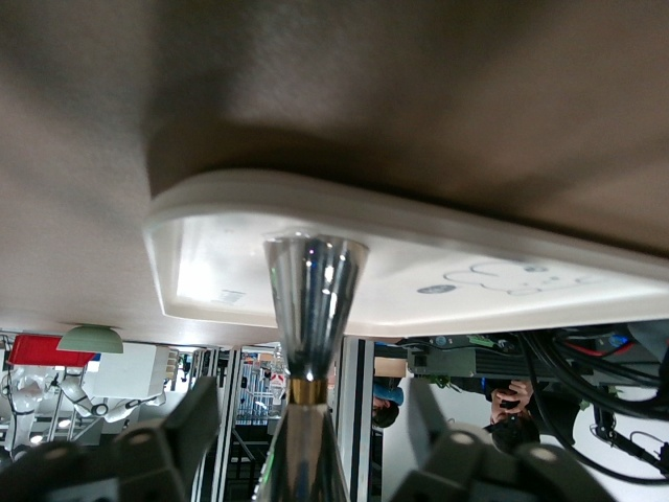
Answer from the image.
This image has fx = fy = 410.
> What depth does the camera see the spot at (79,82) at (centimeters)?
7.1cm.
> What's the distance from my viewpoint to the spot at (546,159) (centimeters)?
8.7cm.
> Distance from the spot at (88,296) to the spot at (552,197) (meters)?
0.400m.
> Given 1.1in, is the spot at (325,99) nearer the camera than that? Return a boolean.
False
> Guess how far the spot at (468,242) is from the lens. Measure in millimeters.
109mm.
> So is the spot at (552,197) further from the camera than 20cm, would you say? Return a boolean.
False
